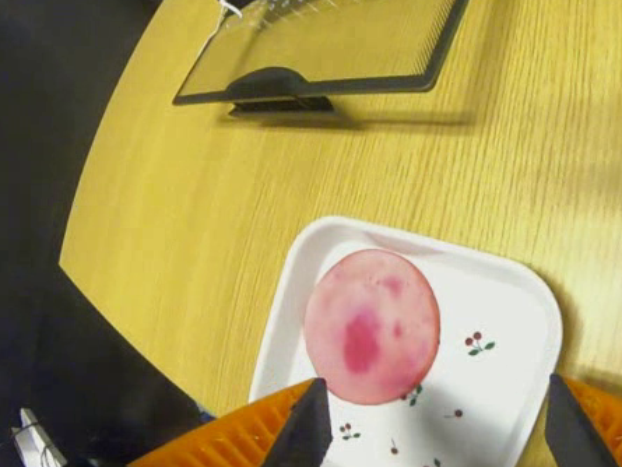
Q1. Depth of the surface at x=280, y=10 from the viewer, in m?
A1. Roughly 0.295 m.

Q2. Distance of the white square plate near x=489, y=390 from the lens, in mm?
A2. Approximately 177 mm.

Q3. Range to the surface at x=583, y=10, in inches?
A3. 6.9 in.

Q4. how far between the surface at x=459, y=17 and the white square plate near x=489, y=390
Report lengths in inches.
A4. 7.6 in or so.

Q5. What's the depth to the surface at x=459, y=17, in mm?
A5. Depth: 177 mm.

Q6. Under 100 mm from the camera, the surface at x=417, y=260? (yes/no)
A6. No.

